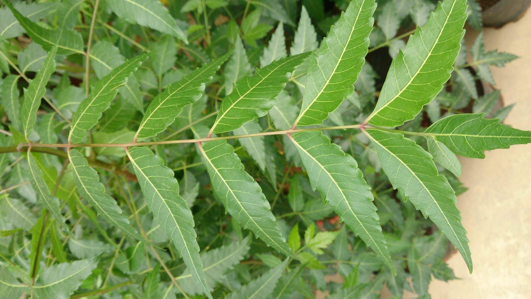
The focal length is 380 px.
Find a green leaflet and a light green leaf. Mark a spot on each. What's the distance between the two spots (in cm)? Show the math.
Green leaflet: at (169, 208), depth ~ 15.7 cm
Light green leaf: at (421, 184), depth ~ 14.8 cm
Offset in the image plane ~ 10.1 cm
Depth offset = 15.7 - 14.8 = 0.9 cm
Total distance = sqrt(offset in the image plane**2 + depth offset**2) = sqrt(10.1**2 + 0.9**2) = 10.1 cm
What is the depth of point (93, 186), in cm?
16.3
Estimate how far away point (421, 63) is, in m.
0.140
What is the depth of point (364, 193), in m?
0.149
